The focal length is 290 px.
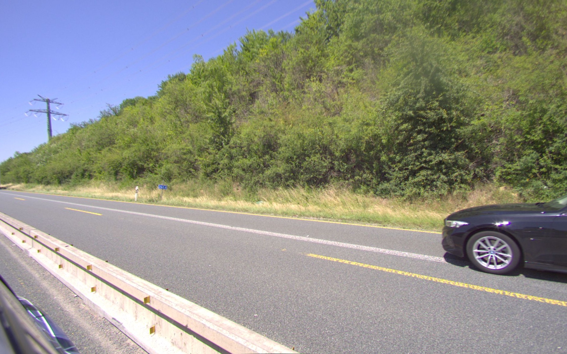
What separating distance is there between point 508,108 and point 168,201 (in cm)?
1784

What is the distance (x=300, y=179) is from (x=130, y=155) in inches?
705

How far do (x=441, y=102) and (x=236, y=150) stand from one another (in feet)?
42.0

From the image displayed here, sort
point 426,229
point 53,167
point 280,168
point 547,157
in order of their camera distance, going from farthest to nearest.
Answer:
point 53,167, point 280,168, point 547,157, point 426,229

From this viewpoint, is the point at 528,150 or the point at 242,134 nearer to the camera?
the point at 528,150

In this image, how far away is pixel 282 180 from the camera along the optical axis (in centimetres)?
1624

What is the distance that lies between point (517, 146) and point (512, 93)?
3819 mm

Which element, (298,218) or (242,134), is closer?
(298,218)

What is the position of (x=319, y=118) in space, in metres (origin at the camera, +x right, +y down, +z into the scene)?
(2.25, -3.11, 16.43)

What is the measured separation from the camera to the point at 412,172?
11605 millimetres

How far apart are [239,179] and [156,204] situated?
5.34 metres

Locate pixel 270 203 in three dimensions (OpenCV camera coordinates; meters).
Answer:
(-0.40, 1.30, 14.60)

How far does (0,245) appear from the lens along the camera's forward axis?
22.8ft

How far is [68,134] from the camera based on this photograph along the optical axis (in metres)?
74.5

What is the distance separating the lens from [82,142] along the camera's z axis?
44442 mm

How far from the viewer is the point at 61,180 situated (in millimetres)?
43765

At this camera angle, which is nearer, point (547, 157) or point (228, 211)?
point (547, 157)

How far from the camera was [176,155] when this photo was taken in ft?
77.8

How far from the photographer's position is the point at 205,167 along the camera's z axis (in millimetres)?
20763

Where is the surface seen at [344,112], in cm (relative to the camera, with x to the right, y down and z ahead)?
(359, -336, 1613)

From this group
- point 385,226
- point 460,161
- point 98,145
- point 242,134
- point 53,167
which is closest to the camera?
point 385,226

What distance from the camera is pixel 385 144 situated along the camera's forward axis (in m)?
12.3

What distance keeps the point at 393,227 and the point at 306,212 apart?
12.1 feet
